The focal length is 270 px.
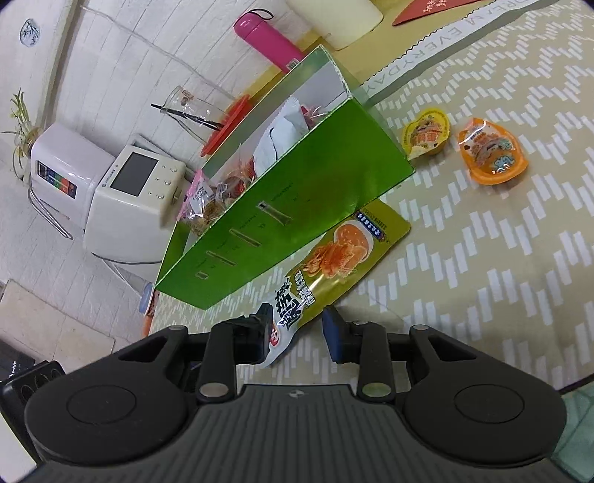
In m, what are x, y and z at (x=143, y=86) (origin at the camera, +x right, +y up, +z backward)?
(-0.435, 0.437, -0.603)

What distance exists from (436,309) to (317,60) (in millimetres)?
302

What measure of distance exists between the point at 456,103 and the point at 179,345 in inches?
8.85

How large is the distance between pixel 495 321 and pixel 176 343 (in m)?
0.124

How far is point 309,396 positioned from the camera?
0.175 ft

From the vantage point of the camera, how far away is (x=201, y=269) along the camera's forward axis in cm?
24.9

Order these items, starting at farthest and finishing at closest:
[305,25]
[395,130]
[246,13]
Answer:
[305,25]
[246,13]
[395,130]

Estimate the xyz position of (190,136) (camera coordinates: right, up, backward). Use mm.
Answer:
(-324, 316, -752)

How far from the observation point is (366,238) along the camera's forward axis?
16.8cm

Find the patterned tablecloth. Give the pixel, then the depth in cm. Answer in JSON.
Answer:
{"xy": [483, 260], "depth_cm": 11.0}

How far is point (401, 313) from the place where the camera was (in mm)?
134

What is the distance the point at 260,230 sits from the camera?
208 millimetres

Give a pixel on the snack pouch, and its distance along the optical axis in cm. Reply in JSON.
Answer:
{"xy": [327, 260], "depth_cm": 18.1}

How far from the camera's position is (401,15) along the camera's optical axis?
325mm

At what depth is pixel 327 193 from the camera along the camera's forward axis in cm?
18.2

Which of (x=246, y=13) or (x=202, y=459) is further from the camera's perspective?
(x=246, y=13)

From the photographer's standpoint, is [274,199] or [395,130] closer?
[274,199]

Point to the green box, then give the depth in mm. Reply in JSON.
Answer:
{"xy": [297, 193], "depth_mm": 182}

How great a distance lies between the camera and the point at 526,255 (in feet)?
0.304

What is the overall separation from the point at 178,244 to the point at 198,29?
1.782ft
